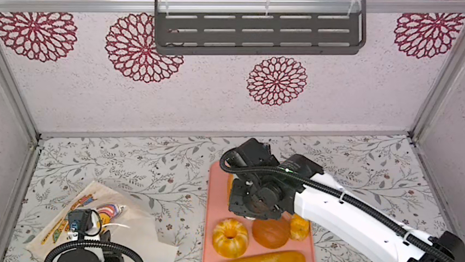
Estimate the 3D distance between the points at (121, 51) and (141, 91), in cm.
13.7
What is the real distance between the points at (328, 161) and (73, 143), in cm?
76.3
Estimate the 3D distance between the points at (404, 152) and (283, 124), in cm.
36.3
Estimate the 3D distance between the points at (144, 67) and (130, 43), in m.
0.08
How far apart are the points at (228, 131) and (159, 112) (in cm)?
22.4
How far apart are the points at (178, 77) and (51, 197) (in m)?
0.48
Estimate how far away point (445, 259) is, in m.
0.46
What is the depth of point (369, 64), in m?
1.10
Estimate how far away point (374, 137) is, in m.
1.24
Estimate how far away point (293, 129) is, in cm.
128.5
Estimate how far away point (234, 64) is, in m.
1.10
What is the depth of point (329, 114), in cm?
124.7
